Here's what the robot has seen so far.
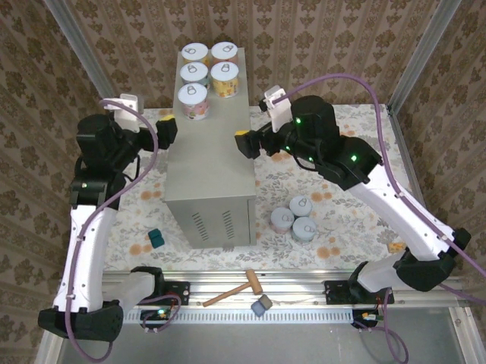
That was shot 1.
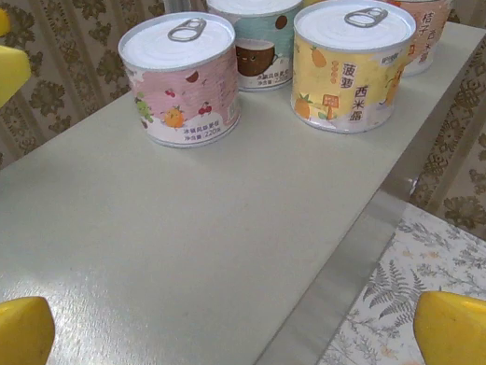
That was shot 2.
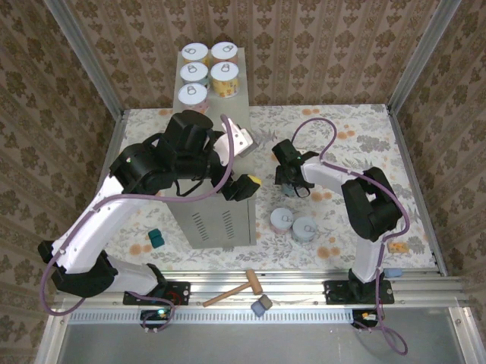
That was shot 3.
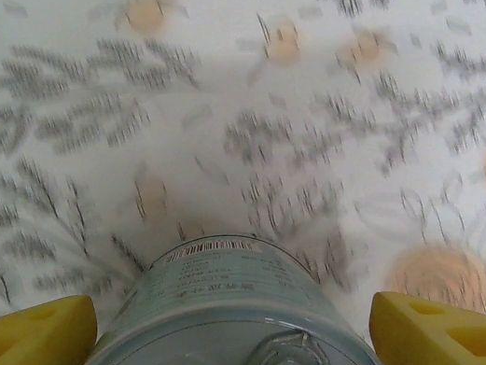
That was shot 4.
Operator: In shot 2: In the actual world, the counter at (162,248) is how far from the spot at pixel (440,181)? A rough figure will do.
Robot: Approximately 22 inches
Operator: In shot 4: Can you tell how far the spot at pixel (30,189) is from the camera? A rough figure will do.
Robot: Approximately 5 inches
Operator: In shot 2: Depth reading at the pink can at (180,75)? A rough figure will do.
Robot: Approximately 8 inches
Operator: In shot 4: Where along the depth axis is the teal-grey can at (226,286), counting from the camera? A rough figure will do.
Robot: Approximately 3 inches
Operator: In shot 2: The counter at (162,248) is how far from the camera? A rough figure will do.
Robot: Approximately 8 inches
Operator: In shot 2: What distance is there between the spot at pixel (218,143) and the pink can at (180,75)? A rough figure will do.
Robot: Approximately 2 inches
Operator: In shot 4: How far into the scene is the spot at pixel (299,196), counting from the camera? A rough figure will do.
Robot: Approximately 5 inches
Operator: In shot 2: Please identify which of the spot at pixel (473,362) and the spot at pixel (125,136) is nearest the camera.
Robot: The spot at pixel (473,362)
